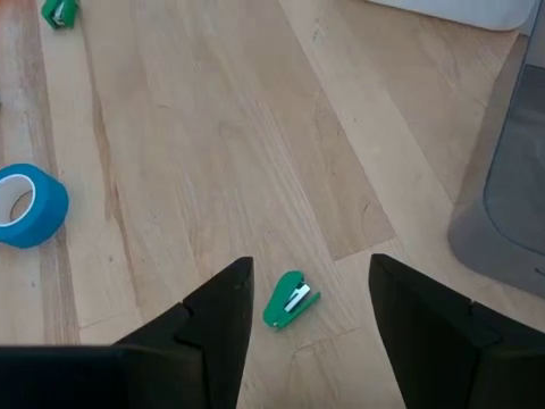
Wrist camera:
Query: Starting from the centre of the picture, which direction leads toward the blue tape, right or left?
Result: left
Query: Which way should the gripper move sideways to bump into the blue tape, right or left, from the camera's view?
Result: left
